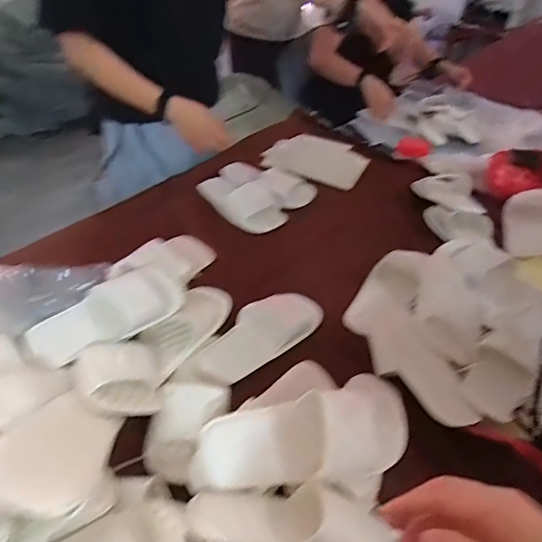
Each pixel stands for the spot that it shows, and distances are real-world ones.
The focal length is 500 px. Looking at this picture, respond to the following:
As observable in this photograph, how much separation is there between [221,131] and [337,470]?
0.748 metres

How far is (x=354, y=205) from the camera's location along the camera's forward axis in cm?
117.8

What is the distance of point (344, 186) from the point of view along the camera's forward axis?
1.197 metres

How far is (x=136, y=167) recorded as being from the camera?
1.168 m

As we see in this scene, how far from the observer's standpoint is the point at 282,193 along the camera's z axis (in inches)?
43.67

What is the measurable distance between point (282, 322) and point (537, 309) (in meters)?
0.418

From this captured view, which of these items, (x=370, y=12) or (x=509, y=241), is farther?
(x=370, y=12)

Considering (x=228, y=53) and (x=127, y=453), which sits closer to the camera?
(x=127, y=453)

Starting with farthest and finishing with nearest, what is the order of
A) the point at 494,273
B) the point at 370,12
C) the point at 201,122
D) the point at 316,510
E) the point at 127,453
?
the point at 370,12, the point at 201,122, the point at 494,273, the point at 127,453, the point at 316,510

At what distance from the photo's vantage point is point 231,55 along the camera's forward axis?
2.007m

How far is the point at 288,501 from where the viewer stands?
56.7 centimetres

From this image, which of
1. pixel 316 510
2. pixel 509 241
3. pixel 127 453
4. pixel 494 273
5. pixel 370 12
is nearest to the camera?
pixel 316 510

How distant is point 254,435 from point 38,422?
0.823ft

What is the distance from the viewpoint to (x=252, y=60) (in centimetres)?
198.6

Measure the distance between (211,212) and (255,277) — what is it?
285 mm

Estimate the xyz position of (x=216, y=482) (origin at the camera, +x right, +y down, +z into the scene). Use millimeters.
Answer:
(-64, 250, 595)

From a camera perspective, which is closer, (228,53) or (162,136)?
(162,136)

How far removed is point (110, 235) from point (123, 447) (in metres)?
0.515

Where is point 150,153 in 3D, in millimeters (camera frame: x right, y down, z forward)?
(-274, -267, 1149)

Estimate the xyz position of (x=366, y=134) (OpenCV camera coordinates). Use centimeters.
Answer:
(29.3, -41.9, 154.7)

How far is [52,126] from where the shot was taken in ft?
8.191

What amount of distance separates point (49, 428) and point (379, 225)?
0.801 metres

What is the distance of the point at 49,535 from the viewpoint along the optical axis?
1.673 feet
